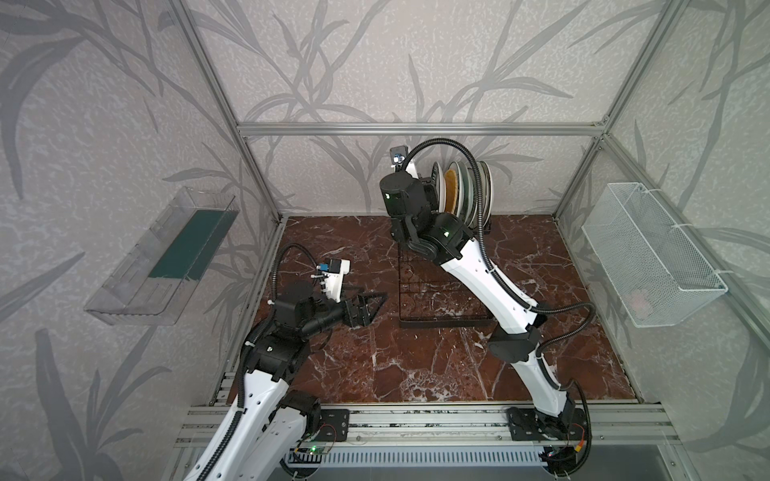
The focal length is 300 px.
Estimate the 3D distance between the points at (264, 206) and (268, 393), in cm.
90.0
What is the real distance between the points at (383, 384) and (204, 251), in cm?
56.9
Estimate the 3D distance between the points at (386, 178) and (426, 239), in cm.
12.8
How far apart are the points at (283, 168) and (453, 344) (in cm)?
86.6
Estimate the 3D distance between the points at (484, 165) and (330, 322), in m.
0.57
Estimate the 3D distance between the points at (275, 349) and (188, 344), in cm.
45.1
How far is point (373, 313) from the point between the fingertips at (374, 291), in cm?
8.2
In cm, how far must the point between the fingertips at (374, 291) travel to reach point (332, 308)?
12.2
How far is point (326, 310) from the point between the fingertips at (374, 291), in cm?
13.4
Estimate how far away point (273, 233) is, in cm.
125.8
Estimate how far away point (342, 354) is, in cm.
87.9
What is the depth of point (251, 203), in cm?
109.3
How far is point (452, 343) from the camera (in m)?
0.90
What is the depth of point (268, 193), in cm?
116.8
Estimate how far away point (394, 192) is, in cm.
47.8
